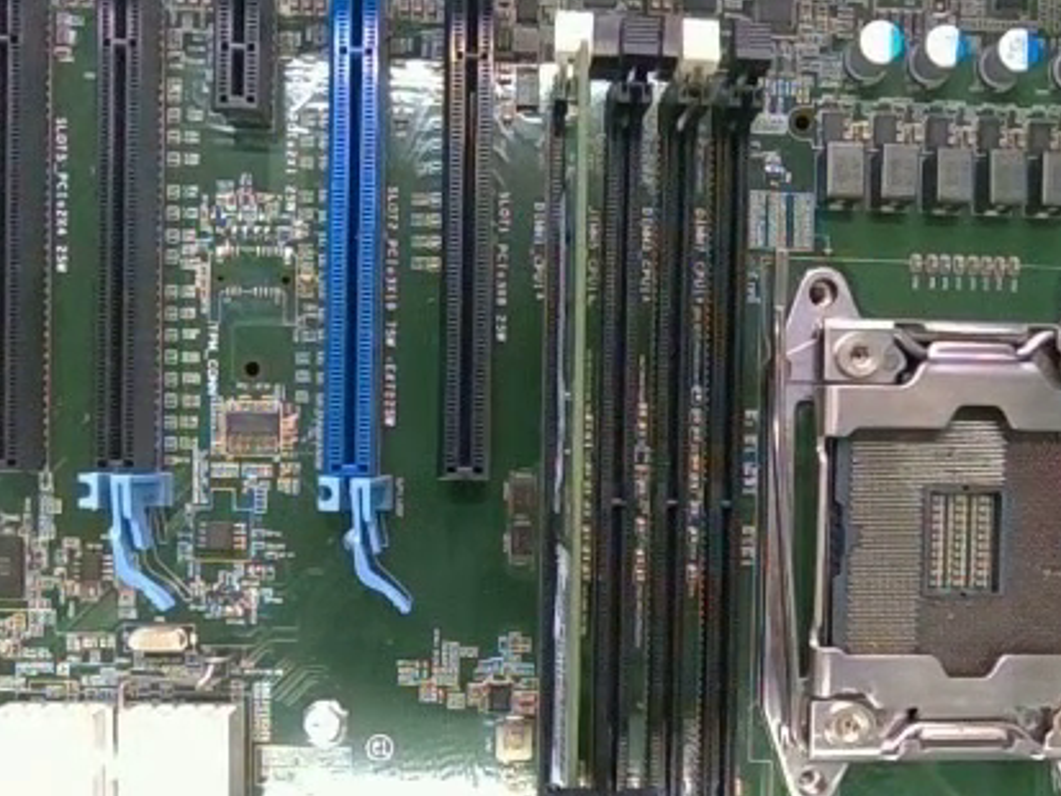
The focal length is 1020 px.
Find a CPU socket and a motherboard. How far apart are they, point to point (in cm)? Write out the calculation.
CPU socket: pixel (967, 594), depth: about 19.5 cm
Motherboard: pixel (391, 363), depth: about 19.0 cm
Gap across the image: about 11.9 cm
Depth gap = 19.5 - 19.0 = 0.5 cm
Straight-line distance = sqrt(gap across the image^2 + depth gap^2) = sqrt(11.9^2 + 0.5^2) = 11.9 cm
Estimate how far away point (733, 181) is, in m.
0.191
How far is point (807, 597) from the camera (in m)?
0.193
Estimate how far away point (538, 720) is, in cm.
19.4
